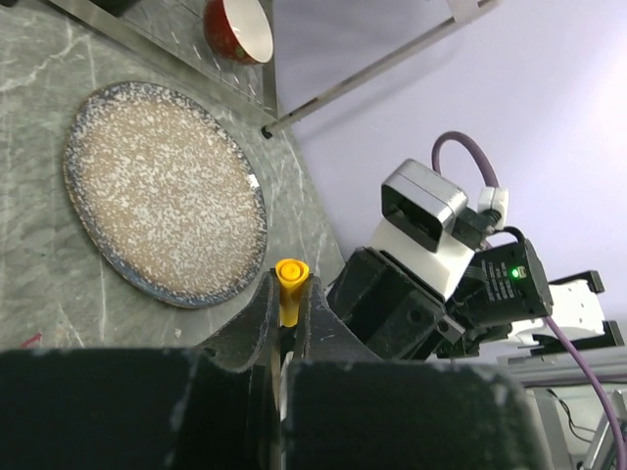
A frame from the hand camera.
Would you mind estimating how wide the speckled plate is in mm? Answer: 265 millimetres.
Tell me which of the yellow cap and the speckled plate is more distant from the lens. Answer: The speckled plate.
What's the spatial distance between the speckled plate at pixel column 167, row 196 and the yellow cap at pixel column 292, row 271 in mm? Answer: 348 millimetres.
